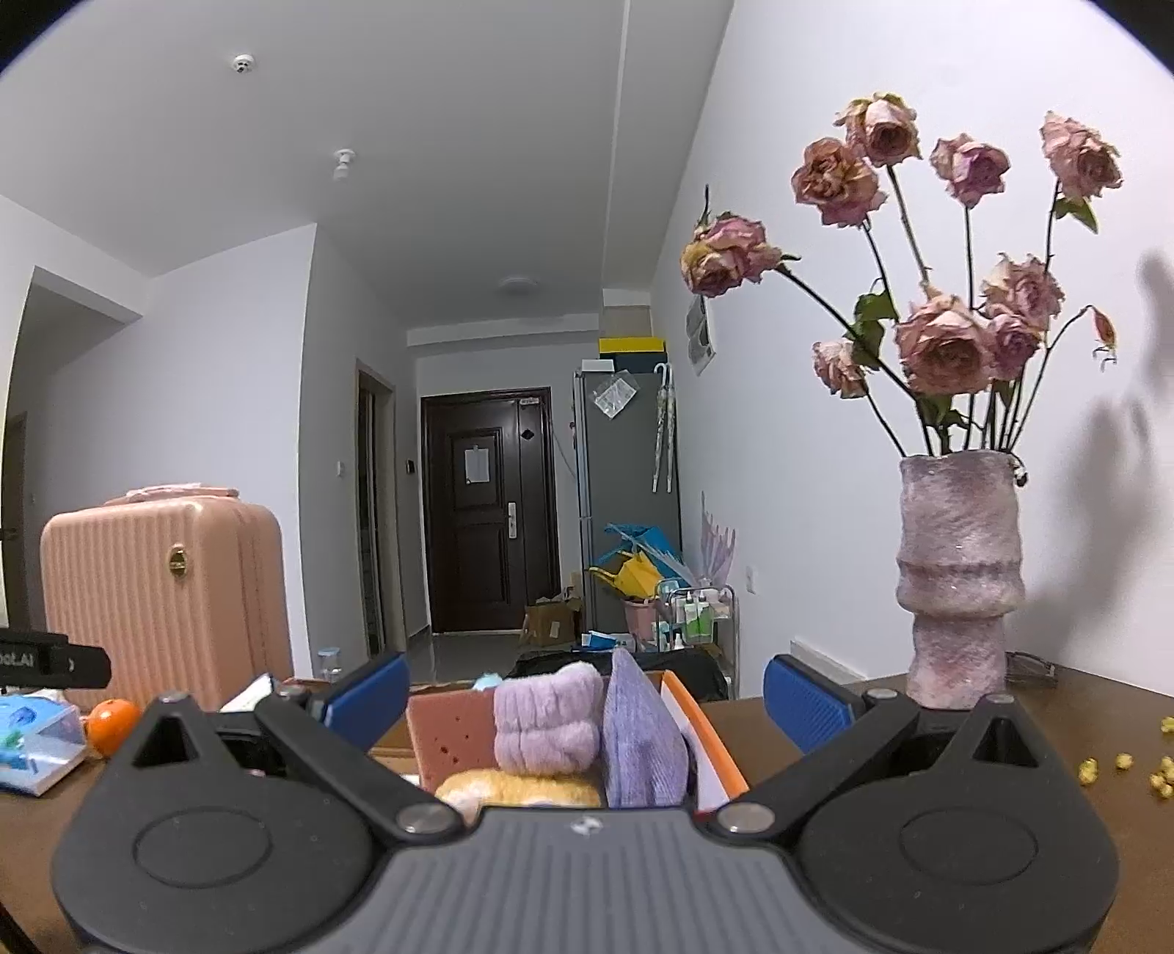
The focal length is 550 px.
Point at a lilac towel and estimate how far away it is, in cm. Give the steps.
Location: (548, 717)
Edge pixels: (494, 719), (599, 719)
Apparent span = 599 - 494 = 105 px
True span: about 5.6 cm
Distance = focal length * true span / apparent span = 550 * 5.6 / 105 = 29.3 cm
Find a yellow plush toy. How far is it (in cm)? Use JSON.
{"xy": [470, 789], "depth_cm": 26.7}
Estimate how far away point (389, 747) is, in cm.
42.4
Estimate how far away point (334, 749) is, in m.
0.069
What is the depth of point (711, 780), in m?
0.259
